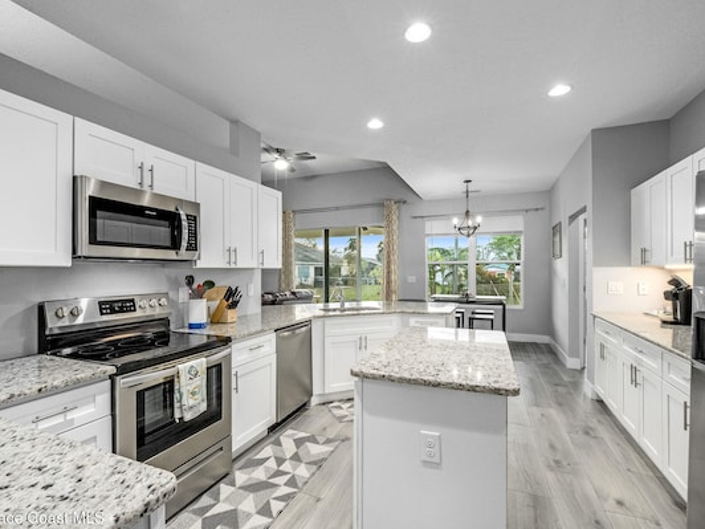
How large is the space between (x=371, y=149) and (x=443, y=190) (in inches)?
97.8

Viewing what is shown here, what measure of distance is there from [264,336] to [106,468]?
6.59 ft

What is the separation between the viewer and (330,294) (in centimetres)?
711

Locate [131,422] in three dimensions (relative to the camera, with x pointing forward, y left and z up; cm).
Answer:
(171, 106, -75)

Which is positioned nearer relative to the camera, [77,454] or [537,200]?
[77,454]

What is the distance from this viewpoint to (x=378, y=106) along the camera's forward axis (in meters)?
3.08

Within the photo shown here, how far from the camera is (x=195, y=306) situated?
2.66m

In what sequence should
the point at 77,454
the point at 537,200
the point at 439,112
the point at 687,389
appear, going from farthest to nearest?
the point at 537,200 > the point at 439,112 > the point at 687,389 > the point at 77,454

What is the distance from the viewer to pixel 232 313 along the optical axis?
2948 millimetres

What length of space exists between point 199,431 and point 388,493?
1.16 meters

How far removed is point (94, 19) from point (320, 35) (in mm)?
1256

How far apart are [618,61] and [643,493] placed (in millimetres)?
2722

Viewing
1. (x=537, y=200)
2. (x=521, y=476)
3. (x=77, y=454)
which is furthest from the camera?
(x=537, y=200)

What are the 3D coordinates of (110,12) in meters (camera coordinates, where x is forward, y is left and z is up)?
(1.92, 1.32, 1.37)

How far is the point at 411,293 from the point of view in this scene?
6818mm

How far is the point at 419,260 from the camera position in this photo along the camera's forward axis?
6.82 m

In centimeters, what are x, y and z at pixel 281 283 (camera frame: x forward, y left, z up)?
(719, 143, -37)

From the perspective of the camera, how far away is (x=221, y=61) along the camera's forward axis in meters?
2.38

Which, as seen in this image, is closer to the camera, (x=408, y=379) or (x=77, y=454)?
(x=77, y=454)

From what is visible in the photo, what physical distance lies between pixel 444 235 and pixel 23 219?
623 centimetres

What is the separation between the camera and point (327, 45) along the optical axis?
2.22 metres

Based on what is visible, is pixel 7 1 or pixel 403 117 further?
pixel 403 117

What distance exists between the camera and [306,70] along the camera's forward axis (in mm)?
2506
